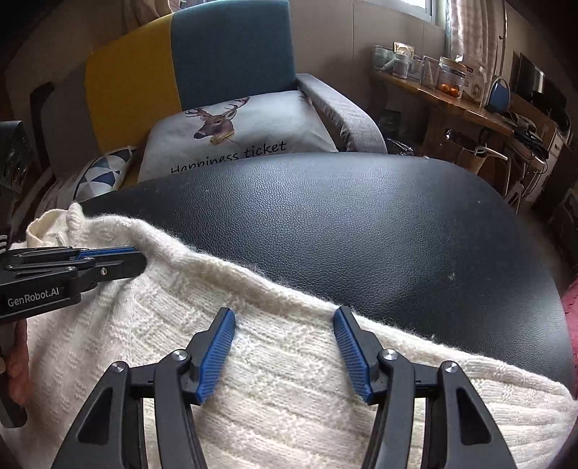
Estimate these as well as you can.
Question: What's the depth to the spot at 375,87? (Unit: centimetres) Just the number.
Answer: 74.7

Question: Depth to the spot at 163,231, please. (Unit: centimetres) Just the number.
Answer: 16.5

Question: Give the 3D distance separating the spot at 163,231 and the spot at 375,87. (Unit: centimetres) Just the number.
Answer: 106.9

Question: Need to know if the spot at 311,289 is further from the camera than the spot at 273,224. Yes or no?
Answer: no

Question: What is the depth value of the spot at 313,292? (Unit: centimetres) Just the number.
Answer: 13.2

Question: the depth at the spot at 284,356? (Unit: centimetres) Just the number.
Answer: 11.7

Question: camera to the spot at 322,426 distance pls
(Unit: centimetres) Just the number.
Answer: 9.4

